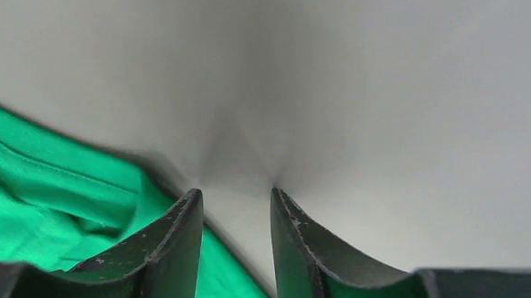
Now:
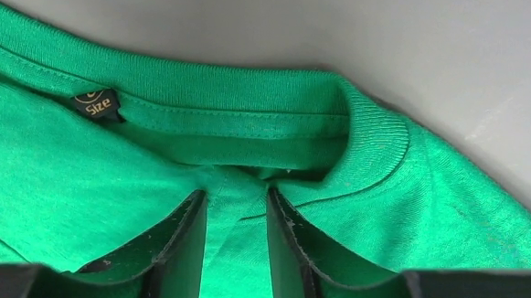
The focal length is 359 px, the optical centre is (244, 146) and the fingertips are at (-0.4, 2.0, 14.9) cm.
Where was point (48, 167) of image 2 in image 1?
out of view
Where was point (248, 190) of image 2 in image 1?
[71, 234]
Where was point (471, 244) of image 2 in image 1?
out of view
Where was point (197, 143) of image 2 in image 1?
[39, 188]
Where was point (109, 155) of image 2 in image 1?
out of view
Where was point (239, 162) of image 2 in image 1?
[68, 211]
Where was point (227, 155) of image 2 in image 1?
[60, 203]
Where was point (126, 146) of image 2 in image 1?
out of view
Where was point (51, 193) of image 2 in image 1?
out of view
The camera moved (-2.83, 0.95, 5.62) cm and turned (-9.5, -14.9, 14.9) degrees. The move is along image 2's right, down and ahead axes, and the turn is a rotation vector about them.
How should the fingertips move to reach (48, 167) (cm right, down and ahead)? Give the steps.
In image 1: out of view, so can't triangulate
Estimated depth ≈ 15.4 cm
Right of the camera = (x - centre x) · depth / focal length = (48 - 244) · 15.4 / 359 = -8.4 cm
Down from the camera = (y - centre y) · depth / focal length = (167 - 146) · 15.4 / 359 = 0.9 cm
From the fingertips = (right, down, depth) - fingertips = (-8.4, 0.9, 15.4) - (-0.4, 2.0, 14.9) = (-8.0, -1.1, 0.5) cm
Between the fingers? no
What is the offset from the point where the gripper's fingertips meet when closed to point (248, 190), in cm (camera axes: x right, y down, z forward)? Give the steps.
In image 1: (71, 234)
Lens distortion: small
Corrected for the turn = (71, 234) rotated by (9.5, 14.9, -14.9) degrees = (196, 194)
Parallax in x = 196 - 248 = -52 px
Pixels from centre = 196 - 244 = -48 px
Depth = (focal length · move right - pixels from centre · move ahead) / parallax = (359 · (-2.83) - (-48) · 5.62) / (-52) = (-1015.97 - (-269.76)) / (-52) = -746.21 / (-52) = 14.4 cm
Right of the camera = (x - centre x) · depth / focal length = (248 - 244) · 14.4 / 359 = 0.2 cm
Down from the camera = (y - centre y) · depth / focal length = (190 - 146) · 14.4 / 359 = 1.8 cm
From the fingertips = (right, down, depth) - fingertips = (0.2, 1.8, 14.4) - (-0.4, 2.0, 14.9) = (0.6, -0.2, -0.5) cm
Between the fingers? yes
